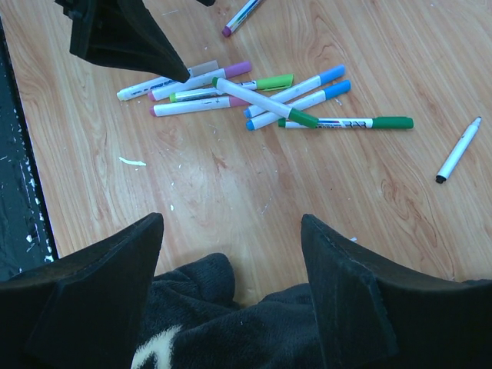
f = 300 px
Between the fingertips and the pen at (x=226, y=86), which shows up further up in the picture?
the pen at (x=226, y=86)
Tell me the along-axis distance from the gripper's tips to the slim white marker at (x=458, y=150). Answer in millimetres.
144 millimetres
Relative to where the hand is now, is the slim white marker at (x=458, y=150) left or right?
right
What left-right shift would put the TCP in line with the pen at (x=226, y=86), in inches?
left 0.5 inches
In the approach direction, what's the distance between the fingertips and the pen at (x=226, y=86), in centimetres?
20.7 centimetres
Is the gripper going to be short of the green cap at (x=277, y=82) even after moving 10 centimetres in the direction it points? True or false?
true
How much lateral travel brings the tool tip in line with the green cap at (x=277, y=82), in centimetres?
right 4.4 centimetres
